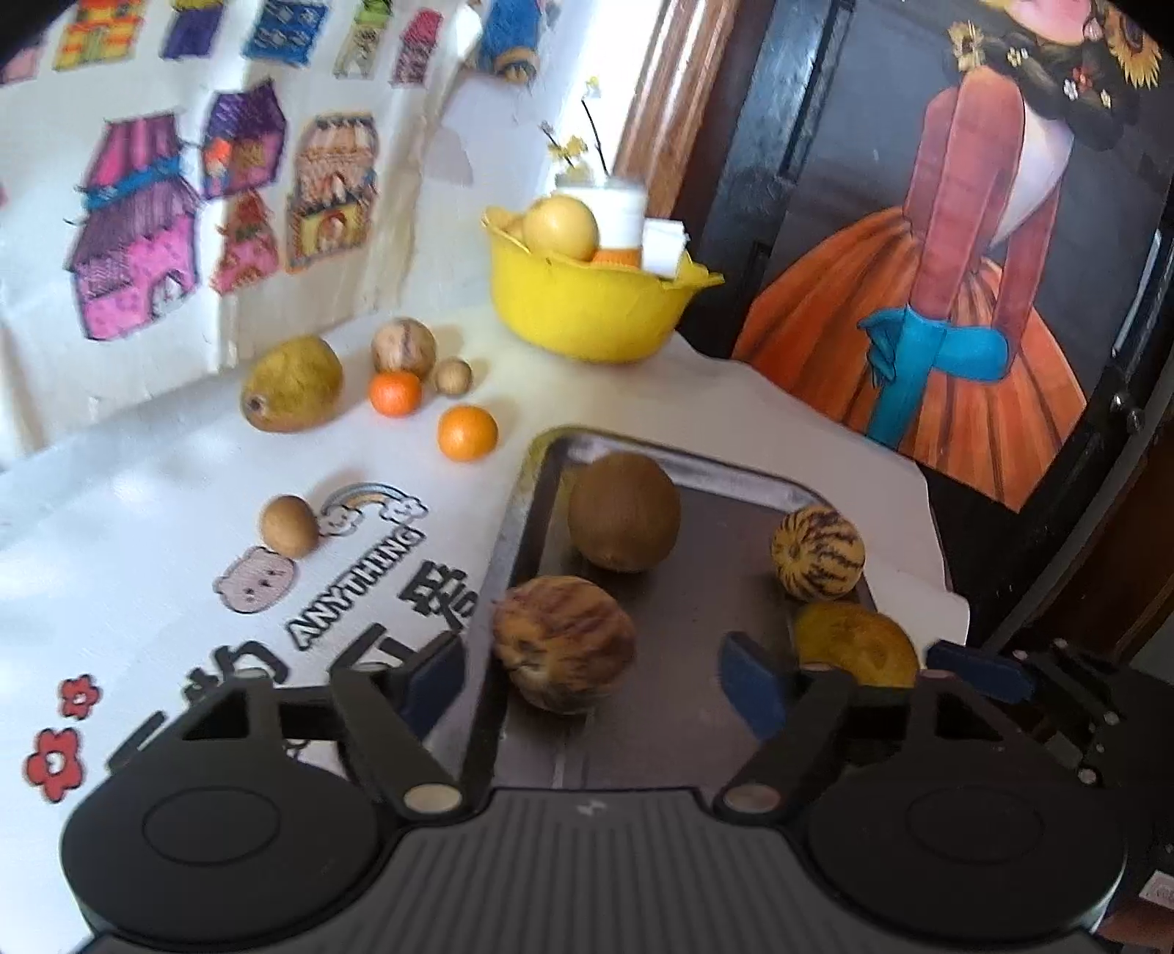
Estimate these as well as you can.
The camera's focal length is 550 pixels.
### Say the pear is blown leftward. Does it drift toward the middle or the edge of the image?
The edge

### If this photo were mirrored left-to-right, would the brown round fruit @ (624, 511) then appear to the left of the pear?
Yes

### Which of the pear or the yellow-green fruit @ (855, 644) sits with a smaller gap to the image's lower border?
The yellow-green fruit

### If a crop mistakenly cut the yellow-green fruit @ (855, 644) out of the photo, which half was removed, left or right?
Right

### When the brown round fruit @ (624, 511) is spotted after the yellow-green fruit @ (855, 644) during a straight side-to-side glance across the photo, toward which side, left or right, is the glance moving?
Left

